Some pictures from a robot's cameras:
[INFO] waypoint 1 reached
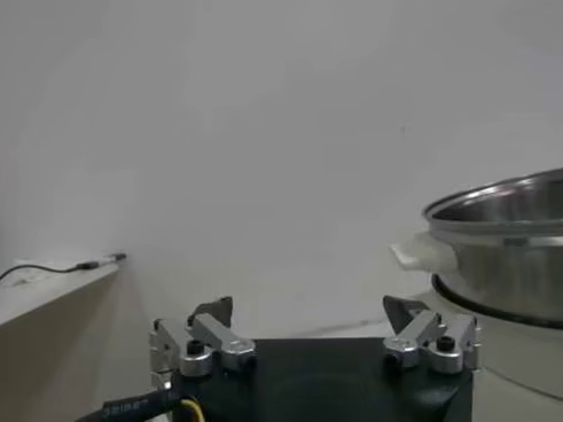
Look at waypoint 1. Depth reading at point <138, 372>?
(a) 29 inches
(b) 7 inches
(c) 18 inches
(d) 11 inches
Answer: a
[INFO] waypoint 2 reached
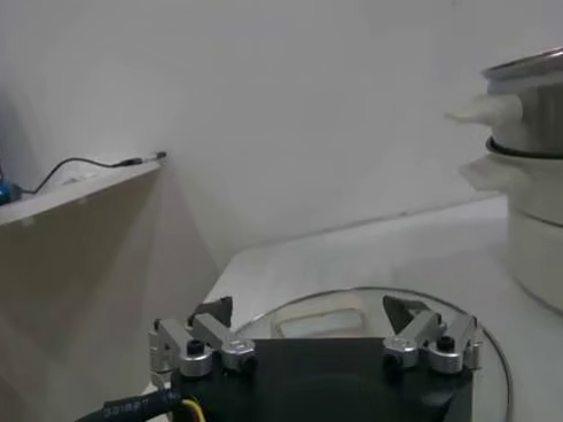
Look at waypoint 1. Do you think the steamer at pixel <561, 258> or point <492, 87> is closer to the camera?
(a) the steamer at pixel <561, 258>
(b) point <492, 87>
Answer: a
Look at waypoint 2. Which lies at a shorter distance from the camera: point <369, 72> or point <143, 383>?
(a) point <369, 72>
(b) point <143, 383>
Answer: a
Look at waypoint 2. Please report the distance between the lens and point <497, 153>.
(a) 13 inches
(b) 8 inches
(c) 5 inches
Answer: a
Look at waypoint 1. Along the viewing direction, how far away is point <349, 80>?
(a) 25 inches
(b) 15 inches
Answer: a
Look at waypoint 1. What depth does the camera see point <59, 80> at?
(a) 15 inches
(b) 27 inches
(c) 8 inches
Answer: b
